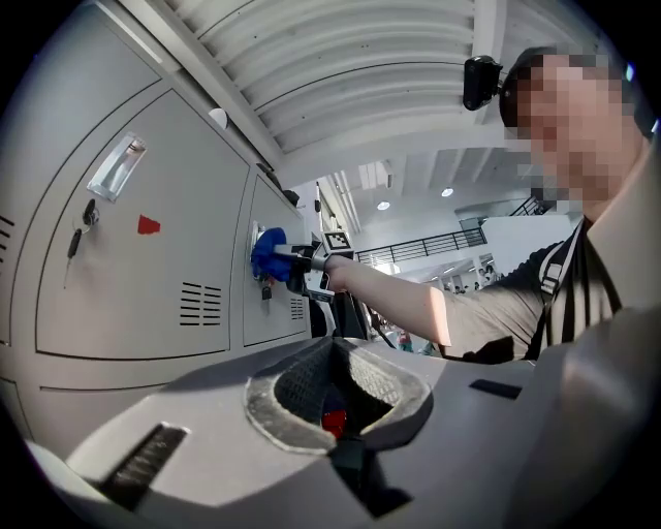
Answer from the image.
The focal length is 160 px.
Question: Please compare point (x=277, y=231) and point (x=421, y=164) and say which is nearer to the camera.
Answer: point (x=277, y=231)

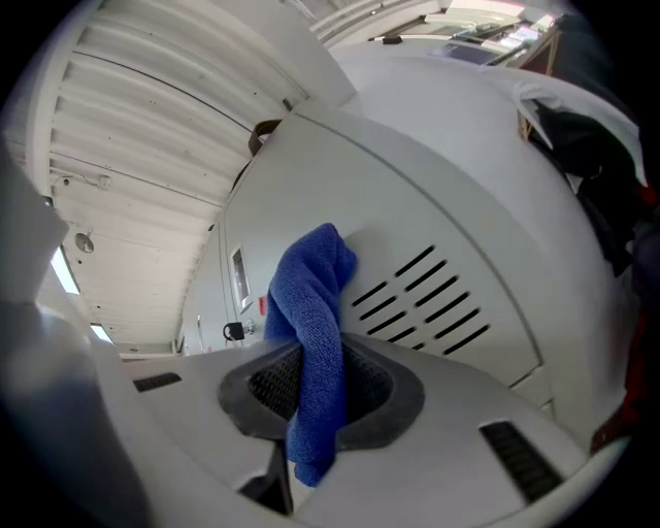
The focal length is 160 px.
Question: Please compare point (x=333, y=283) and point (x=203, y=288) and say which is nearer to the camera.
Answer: point (x=333, y=283)

